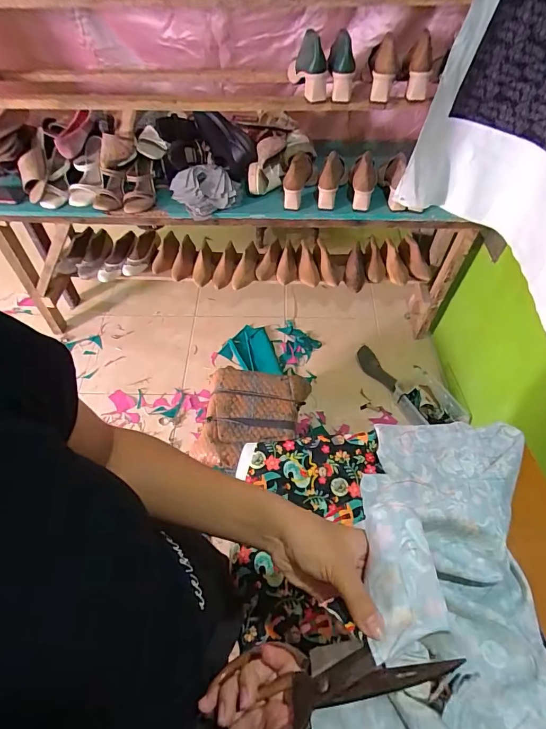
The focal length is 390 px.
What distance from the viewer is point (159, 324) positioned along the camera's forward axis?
5.697 feet

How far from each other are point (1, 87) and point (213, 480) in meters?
1.479

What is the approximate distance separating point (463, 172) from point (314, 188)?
428 mm

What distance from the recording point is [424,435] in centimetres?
63.7

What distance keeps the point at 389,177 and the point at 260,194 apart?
39.8 centimetres

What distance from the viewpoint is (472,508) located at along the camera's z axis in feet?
1.669

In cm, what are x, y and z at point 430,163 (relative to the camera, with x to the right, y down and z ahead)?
(45.8, -58.6, 113.7)

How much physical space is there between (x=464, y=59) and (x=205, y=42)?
2.474ft

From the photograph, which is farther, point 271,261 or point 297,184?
point 271,261

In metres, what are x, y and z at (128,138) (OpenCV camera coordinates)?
(-0.441, -0.686, 1.187)

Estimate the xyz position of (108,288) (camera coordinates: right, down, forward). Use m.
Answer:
(-0.803, -0.371, 1.903)

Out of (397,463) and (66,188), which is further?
(66,188)

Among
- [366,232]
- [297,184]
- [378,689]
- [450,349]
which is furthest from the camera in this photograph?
[366,232]

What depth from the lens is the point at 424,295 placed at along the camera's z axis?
1.565 m

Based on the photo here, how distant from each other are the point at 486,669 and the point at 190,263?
150.3 cm

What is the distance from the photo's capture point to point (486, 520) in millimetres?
496

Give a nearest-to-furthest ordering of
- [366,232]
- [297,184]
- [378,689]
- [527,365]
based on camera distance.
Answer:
1. [378,689]
2. [297,184]
3. [527,365]
4. [366,232]

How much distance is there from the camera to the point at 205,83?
1.234 meters

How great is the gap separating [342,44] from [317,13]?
212mm

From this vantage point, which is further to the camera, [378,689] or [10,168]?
[10,168]

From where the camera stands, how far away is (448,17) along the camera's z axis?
3.688 ft

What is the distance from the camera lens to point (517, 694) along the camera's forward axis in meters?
0.446

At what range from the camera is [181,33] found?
47.30 inches
